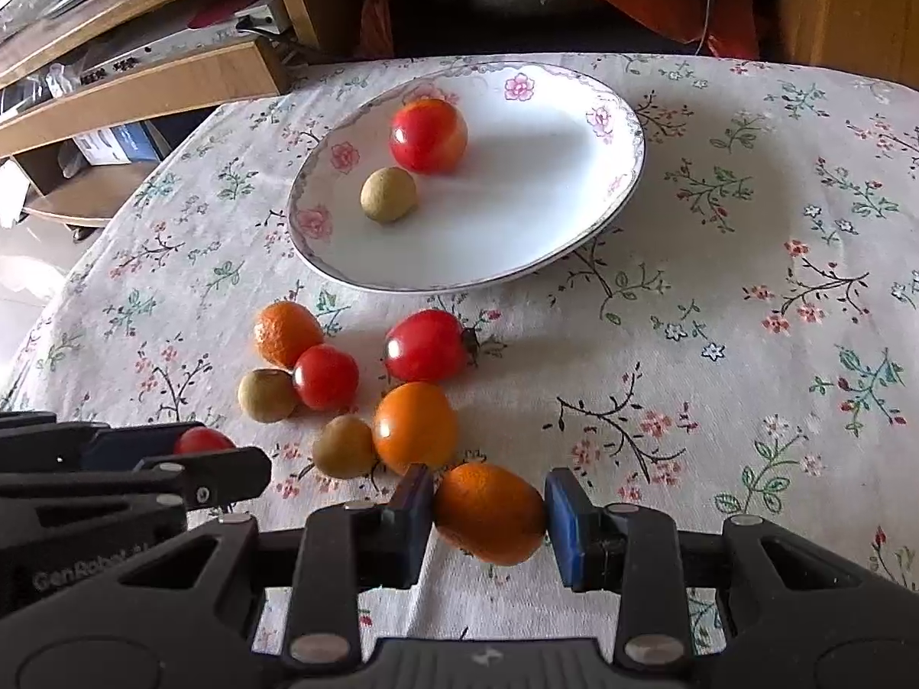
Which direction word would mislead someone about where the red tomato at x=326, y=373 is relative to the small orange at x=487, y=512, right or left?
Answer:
right
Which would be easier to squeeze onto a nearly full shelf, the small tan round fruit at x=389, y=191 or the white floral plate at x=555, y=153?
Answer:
the small tan round fruit
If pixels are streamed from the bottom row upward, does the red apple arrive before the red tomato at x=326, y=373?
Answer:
no
